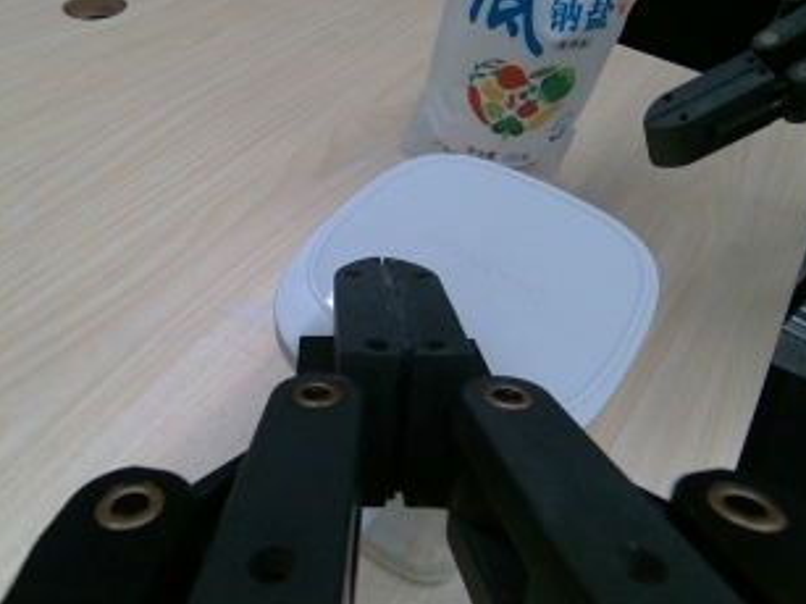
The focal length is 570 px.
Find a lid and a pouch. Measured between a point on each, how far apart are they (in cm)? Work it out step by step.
Lid: at (502, 277), depth ≈ 11.9 cm
Pouch: at (523, 74), depth ≈ 26.6 cm
Offset across the image ≈ 11.6 cm
Depth offset = 26.6 - 11.9 = 14.7 cm
Total distance = √(offset across the image² + depth offset²) = √(11.6² + 14.7²) = 18.7 cm
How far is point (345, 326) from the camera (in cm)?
9.2
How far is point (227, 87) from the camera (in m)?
0.384
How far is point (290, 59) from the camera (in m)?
0.413
